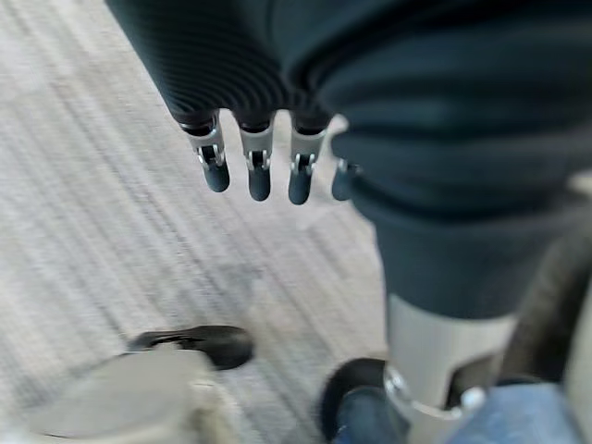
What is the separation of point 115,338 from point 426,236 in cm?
45.9

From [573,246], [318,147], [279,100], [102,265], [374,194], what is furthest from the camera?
[573,246]

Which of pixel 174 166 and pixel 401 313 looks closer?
pixel 401 313

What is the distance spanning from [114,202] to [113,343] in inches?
7.84

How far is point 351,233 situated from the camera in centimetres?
49.7

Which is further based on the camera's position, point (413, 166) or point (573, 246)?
point (573, 246)

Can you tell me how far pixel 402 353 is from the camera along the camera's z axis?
3.21 inches

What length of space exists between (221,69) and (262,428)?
475 mm

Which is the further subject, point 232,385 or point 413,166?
point 232,385

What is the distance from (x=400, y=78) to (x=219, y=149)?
13.9 centimetres

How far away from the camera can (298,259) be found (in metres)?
0.471

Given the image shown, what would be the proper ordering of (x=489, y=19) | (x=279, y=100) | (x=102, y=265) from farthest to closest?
(x=102, y=265) > (x=279, y=100) > (x=489, y=19)

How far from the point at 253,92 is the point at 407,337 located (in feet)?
0.251

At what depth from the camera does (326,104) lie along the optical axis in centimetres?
6.0

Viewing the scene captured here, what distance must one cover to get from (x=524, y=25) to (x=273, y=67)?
0.150 feet

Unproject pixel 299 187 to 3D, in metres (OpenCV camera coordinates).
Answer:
(-0.002, -0.033, 0.189)

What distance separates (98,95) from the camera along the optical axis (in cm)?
44.0

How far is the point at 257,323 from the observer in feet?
1.455

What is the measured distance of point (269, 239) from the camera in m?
0.466

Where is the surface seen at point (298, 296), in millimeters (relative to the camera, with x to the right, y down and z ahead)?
(-6, 93, 463)

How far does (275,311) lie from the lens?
1.484 ft

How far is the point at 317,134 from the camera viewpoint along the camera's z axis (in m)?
0.139

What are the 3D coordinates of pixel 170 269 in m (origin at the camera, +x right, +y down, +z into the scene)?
(-0.194, 0.046, 0.428)
